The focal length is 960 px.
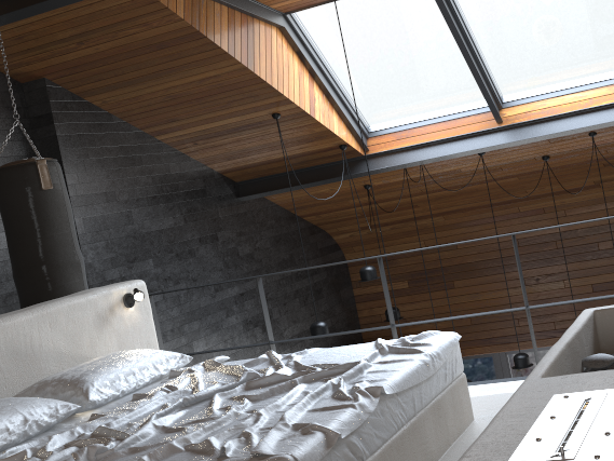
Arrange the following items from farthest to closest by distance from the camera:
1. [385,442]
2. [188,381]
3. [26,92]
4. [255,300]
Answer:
[255,300] → [26,92] → [188,381] → [385,442]

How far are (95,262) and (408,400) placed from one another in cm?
416

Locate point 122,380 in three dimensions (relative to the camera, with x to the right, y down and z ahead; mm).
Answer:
(-866, 708, 4621)

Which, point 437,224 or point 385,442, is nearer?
point 385,442

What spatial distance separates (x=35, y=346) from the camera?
4.82 metres

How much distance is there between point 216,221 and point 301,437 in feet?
19.8

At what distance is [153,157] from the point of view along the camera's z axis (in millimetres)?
8305

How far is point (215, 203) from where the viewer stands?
29.7 feet

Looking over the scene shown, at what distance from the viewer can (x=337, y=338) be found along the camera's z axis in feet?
35.7

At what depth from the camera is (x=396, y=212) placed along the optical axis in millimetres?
10491

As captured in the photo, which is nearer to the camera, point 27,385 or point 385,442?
point 385,442

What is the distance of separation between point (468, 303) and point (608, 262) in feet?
5.44

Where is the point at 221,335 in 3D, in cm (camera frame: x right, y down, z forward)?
(-77, 95, 879)

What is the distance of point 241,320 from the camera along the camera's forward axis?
29.9ft

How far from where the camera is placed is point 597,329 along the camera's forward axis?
4.51 m

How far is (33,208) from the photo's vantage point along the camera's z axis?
6080 millimetres

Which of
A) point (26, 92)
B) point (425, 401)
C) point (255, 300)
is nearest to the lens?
point (425, 401)

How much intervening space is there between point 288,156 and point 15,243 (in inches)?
128

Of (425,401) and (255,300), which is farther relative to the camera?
(255,300)

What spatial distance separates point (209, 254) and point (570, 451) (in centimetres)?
655

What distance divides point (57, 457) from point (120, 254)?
4.22 metres

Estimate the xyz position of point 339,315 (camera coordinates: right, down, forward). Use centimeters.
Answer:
(38, 98, 1104)

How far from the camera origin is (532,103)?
820 cm
